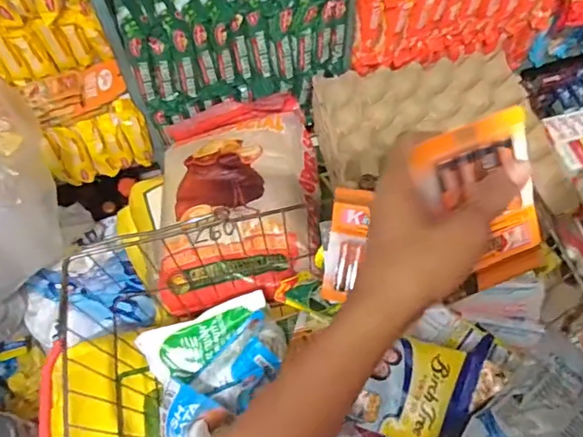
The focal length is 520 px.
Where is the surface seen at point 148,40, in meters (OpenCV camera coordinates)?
(-0.194, -0.239, 0.715)

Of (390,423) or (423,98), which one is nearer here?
(390,423)

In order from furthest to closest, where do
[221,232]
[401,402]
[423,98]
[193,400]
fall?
[423,98] > [221,232] > [193,400] > [401,402]

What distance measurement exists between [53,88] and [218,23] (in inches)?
11.24

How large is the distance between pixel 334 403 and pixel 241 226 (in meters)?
0.42

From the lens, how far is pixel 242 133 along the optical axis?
0.80 m

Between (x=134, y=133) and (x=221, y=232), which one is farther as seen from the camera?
(x=134, y=133)

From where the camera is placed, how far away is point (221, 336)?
1.924 ft

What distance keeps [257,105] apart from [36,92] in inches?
13.24

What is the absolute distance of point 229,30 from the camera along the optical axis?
739 millimetres

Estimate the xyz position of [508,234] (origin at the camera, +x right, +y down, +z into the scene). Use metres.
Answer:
(0.148, 0.012, 0.358)

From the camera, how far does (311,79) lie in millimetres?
814

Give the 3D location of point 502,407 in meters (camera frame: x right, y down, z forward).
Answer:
(0.165, 0.148, 0.402)

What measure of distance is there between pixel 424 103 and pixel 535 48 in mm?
350

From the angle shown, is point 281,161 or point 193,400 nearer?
point 193,400

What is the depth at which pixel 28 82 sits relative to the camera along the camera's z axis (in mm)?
808

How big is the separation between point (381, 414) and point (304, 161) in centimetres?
46.4

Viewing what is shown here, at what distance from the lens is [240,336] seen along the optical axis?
56.8cm

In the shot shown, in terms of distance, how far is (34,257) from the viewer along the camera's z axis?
736 millimetres

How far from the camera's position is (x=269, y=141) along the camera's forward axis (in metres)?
0.79

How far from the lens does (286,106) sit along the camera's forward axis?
83.1cm

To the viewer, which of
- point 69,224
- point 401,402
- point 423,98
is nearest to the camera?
point 401,402

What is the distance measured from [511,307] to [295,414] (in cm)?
27.6
